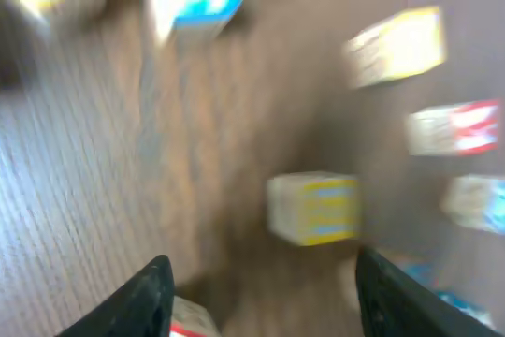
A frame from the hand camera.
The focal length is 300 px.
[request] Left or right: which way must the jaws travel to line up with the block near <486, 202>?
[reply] right
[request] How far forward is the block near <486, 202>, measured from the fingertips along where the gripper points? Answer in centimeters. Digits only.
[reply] 10.4
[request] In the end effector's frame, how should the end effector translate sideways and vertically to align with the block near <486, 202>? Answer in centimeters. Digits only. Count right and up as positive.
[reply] [15.6, -3.5]
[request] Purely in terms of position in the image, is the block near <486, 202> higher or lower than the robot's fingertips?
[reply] higher
